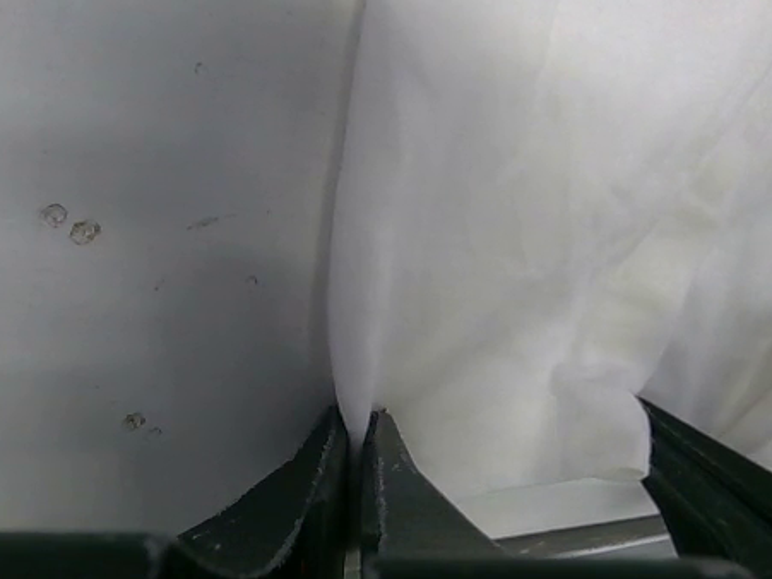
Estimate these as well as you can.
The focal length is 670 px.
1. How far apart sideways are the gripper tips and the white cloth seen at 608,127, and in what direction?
right by 5.3 cm
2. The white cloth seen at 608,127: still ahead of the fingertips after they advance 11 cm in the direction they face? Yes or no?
no
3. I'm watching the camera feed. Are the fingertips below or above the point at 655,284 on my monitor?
below
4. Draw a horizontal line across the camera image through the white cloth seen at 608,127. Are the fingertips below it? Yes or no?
yes
